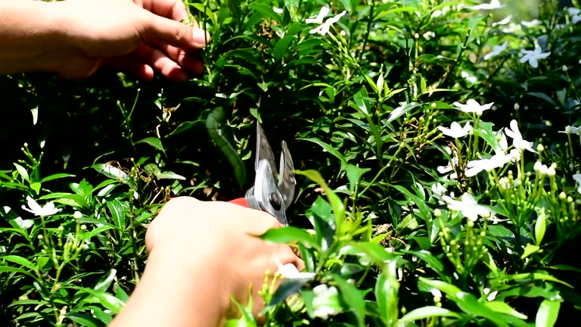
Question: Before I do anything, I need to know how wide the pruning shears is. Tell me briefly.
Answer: Around 2.4 inches across.

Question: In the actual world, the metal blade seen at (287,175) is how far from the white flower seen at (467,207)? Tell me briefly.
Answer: Estimated: 6.7 inches.

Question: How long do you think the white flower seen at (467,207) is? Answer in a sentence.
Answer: My estimate is 1.6 inches.

